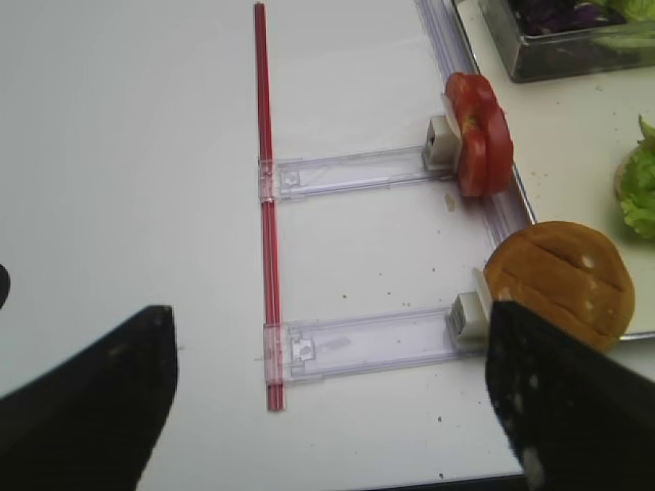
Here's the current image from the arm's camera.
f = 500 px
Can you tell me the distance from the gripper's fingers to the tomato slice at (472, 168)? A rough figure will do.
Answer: The tomato slice at (472, 168) is 24 cm away.
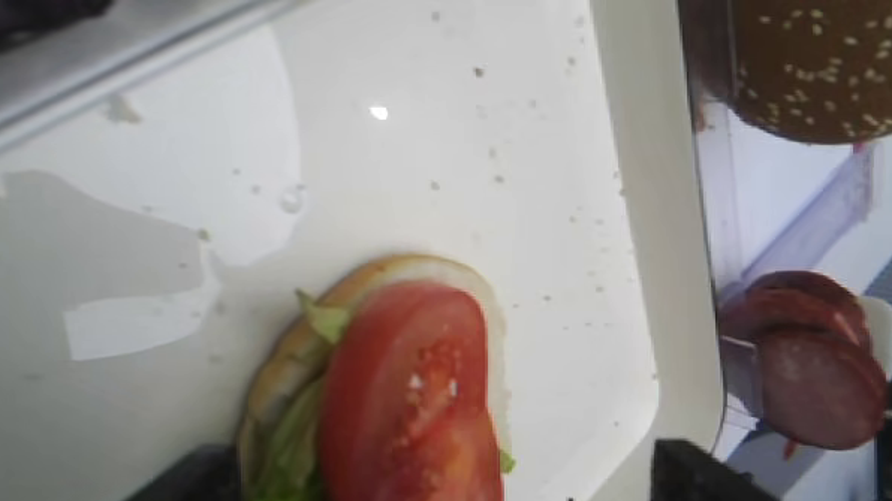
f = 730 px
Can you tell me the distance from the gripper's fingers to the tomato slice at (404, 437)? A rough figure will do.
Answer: The tomato slice at (404, 437) is 5 cm away.
